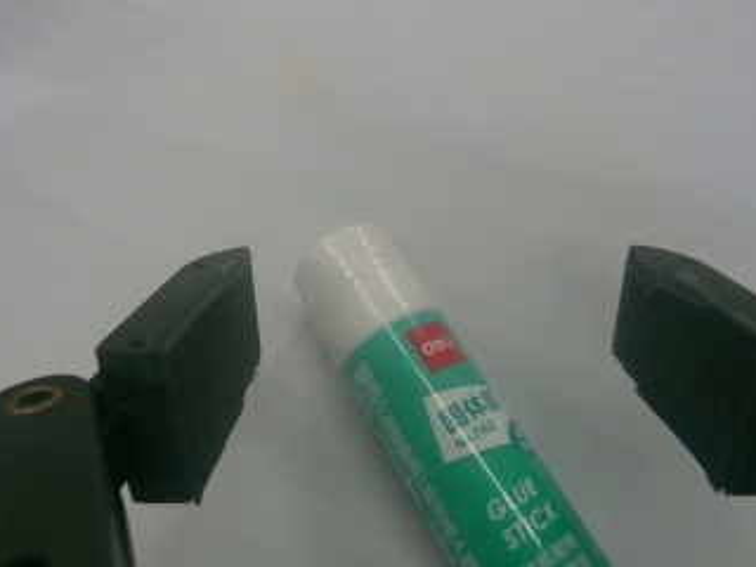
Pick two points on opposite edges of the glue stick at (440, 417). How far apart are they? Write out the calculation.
Actual size ≈ 2.3 cm
Edge pixels: (389, 452), (489, 385)
Apparent size = √((489 - 389)² + (452 - 385)²) = 120 px
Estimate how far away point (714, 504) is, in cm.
11.0
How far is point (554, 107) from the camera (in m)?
0.17
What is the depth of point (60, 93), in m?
0.17
